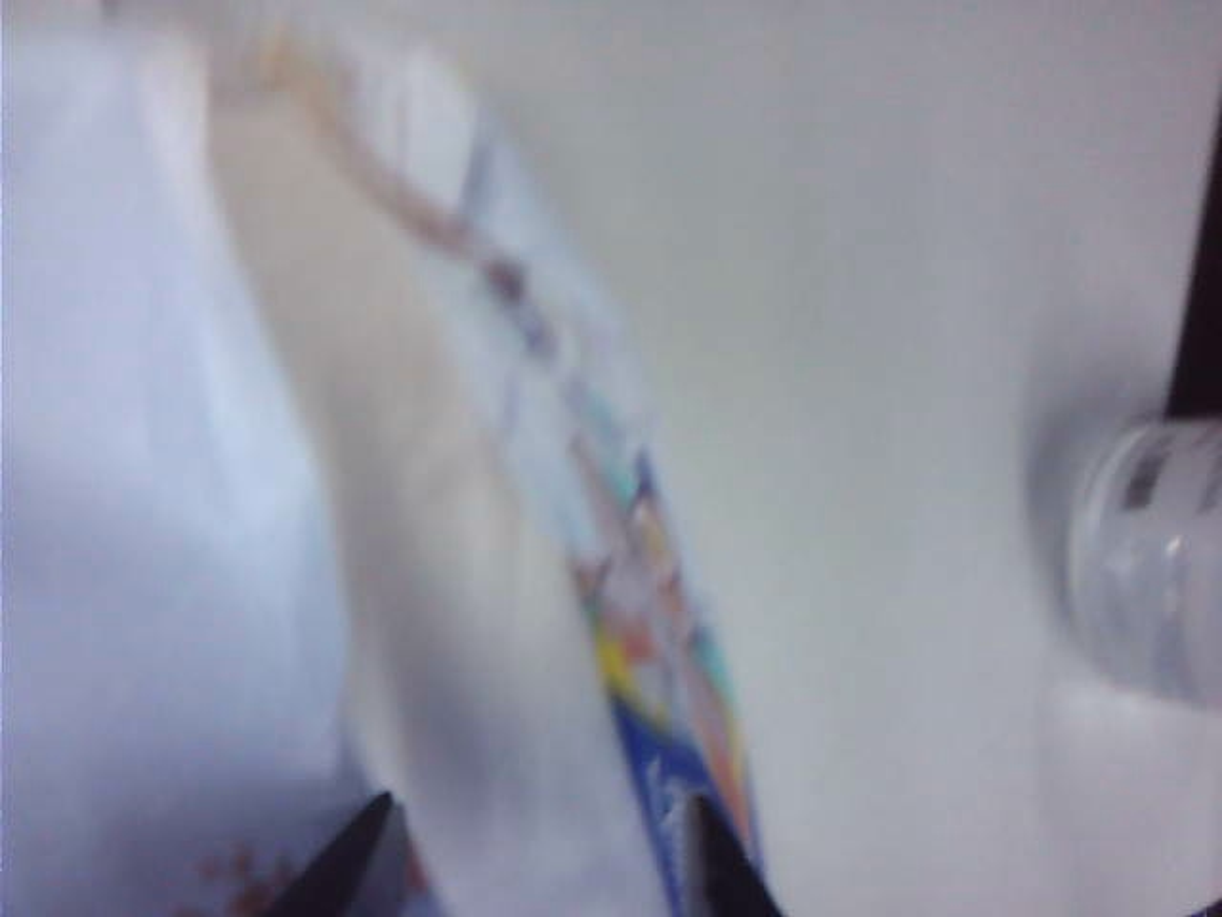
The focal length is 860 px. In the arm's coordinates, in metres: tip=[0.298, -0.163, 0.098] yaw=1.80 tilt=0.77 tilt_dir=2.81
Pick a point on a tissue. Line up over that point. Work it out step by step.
Tissue: pixel (421, 574)
Going straight down, the gripper lands at: (393, 707)
Error right in the image: about 0.004 m
Error up in the image: about 0.024 m
Image right, in the arm's axes = (cos(yaw), sin(yaw)) = (cos(1.80), sin(1.80)) = (-0.227, 0.974)
Image up, in the arm's axes = (-sin(yaw), cos(yaw)) = (-0.974, -0.227)
Move = error right * image right + error up * image up = 0.004 * (-0.227, 0.974) + 0.024 * (-0.974, -0.227) = (-0.024, -0.002) m
Goal = tip + move = (0.298, -0.163) + (-0.024, -0.002) = (0.274, -0.165) m
Distance to move = sqrt((-0.024)^2 + (-0.002)^2) = 0.024 m
Already lined up (within 0.02 m)? 0.024 >= 0.02, so no
